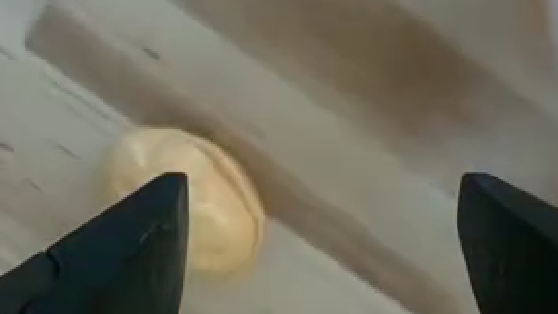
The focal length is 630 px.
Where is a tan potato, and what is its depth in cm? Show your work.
Pixel: (155, 151)
Endpoints: (126, 136), (257, 254)
Size in pixels = sqrt((257 - 126)^2 + (254 - 136)^2) = 176 px
True size: about 6.4 cm
Depth = focal length * true size / size in pixels = 630 * 6.4 / 176 = 22.9 cm
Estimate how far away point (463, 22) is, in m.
0.220
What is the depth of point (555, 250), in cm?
7.7
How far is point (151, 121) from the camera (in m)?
0.235
